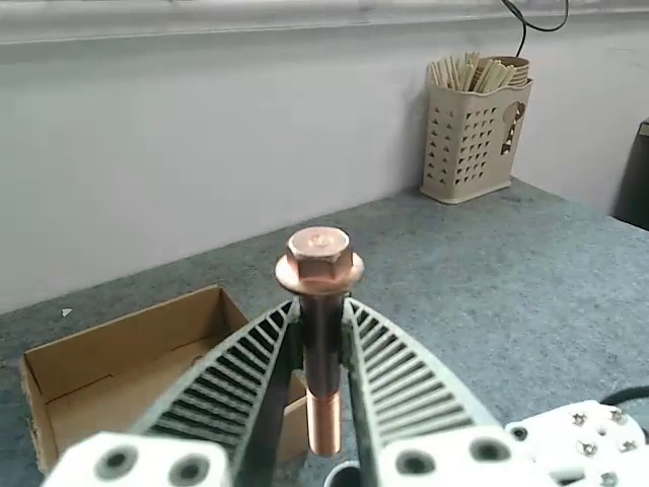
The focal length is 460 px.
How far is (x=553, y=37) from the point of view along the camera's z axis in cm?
75.4

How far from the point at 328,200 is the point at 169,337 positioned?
0.311 m

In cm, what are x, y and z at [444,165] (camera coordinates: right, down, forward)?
(17.2, -11.1, 65.6)

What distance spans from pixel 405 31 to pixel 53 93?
41.4cm

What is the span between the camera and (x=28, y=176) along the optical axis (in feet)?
1.359

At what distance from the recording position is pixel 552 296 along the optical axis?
0.502m

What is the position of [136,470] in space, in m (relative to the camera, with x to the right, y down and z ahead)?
(-0.029, 0.035, 0.070)

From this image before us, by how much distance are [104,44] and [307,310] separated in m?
0.389

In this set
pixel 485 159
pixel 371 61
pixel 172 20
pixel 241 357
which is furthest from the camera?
pixel 485 159

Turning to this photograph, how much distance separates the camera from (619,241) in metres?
0.610

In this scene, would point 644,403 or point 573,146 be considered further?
point 573,146

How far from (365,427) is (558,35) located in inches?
33.91

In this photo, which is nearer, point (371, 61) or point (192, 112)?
point (192, 112)

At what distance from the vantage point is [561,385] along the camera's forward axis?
39.5cm

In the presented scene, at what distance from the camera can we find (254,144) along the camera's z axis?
0.534 m

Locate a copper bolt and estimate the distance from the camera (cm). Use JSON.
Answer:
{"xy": [322, 336], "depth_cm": 12.4}

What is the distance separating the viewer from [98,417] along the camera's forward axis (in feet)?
1.150

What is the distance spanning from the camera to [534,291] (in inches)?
20.02
